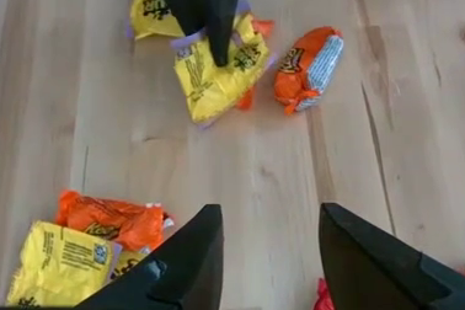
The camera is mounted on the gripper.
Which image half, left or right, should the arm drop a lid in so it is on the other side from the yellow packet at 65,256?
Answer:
right
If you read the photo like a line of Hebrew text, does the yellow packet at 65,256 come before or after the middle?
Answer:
after
